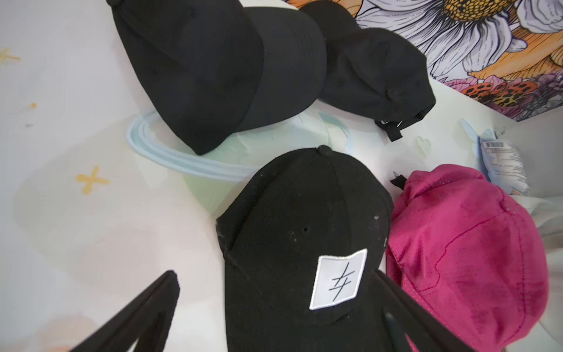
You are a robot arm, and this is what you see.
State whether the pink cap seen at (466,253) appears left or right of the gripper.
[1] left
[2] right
2
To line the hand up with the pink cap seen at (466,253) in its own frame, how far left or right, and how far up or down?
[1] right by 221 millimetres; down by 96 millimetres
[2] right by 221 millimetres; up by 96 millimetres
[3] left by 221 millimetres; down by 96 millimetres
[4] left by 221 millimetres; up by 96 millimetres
1
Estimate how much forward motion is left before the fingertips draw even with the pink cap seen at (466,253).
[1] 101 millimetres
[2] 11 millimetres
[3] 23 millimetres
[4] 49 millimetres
1
